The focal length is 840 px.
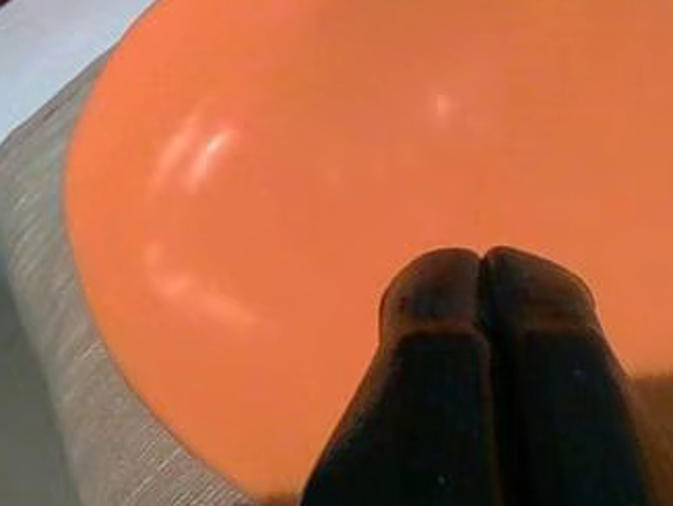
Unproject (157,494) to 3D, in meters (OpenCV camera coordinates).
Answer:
(-0.031, 0.042, 0.148)

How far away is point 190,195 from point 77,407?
0.052m

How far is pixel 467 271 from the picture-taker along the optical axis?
96 millimetres

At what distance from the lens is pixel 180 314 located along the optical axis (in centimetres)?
17.0

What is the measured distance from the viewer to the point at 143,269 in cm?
18.0

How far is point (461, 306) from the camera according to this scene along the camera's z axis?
86mm

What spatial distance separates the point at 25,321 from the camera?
199 mm

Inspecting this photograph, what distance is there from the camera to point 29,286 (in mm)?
203

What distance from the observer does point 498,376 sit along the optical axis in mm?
75

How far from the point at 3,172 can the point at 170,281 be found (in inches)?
4.31

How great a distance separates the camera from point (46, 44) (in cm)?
32.0

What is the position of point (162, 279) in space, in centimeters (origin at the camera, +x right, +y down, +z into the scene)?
(-3.6, 0.5, 17.7)

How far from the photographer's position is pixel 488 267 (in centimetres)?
9.6

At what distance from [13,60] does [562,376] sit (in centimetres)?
30.7

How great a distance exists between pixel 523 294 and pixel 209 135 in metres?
0.129

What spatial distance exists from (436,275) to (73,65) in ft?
0.771

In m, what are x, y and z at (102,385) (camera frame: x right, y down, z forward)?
(-0.046, 0.026, 0.171)
